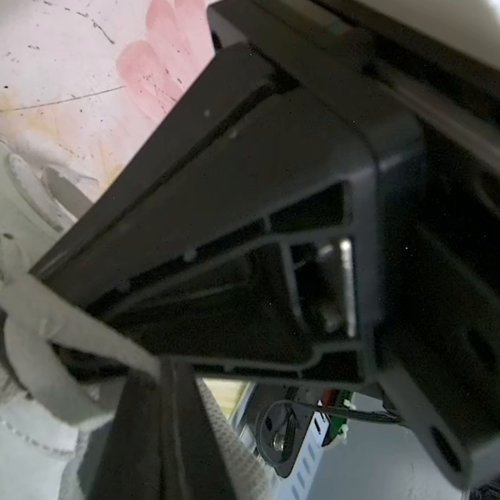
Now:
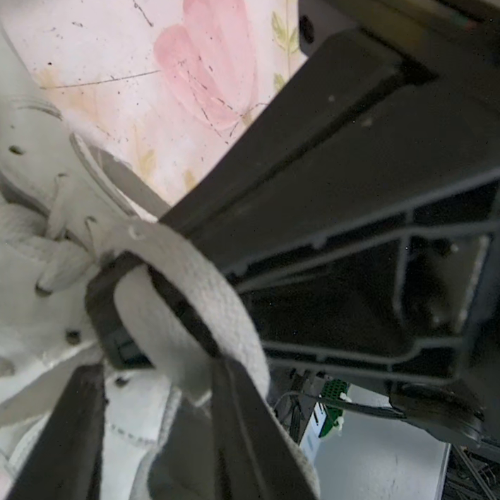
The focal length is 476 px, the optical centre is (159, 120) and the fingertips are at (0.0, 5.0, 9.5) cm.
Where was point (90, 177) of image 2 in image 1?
[18, 195]
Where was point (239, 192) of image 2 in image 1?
[123, 210]
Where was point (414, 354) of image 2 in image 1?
[317, 360]
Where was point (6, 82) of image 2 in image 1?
out of view
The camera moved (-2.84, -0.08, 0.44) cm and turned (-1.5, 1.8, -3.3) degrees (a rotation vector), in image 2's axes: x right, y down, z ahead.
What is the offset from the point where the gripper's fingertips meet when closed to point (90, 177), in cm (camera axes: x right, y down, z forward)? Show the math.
Same point in image 1: (18, 195)
Lens distortion: small
Corrected for the turn = (18, 195) rotated by (1.5, -1.8, 3.3) degrees = (-2, 174)
Disparity in x = -2 - 90 = -92 px
Pixels from centre = -2 - 159 = -161 px
Depth = (focal length * move right - pixels from centre * move ahead) / disparity = (476 * (-2.84) - (-161) * 0.44) / (-92) = (-1351.84 - (-70.84)) / (-92) = -1281 / (-92) = 13.9 cm
Right of the camera ≈ -2.0 cm
Down from the camera ≈ 1.5 cm
Offset = (right, down, depth) - fingertips = (-2.0, 1.5, 13.9) - (0.0, 5.0, 9.5) = (-2.0, -3.5, 4.4) cm
Would closing now pinch that exact spot? no
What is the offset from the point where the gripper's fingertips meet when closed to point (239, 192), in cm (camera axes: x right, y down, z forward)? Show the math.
Same point in image 1: (123, 210)
Lens distortion: small
Corrected for the turn = (123, 210) rotated by (1.5, -1.8, 3.3) degrees = (103, 195)
Disparity in x = 103 - 239 = -136 px
Pixels from centre = 103 - 159 = -56 px
Depth = (focal length * move right - pixels from centre * move ahead) / disparity = (476 * (-2.84) - (-56) * 0.44) / (-136) = (-1351.84 - (-24.64)) / (-136) = -1327.2 / (-136) = 9.8 cm
Right of the camera = (x - centre x) * depth / focal length = (239 - 159) * 9.8 / 476 = 1.6 cm
Down from the camera = (y - centre y) * depth / focal length = (192 - 120) * 9.8 / 476 = 1.5 cm
Offset = (right, down, depth) - fingertips = (1.6, 1.5, 9.8) - (0.0, 5.0, 9.5) = (1.6, -3.5, 0.3) cm
Would closing now pinch that exact spot? no
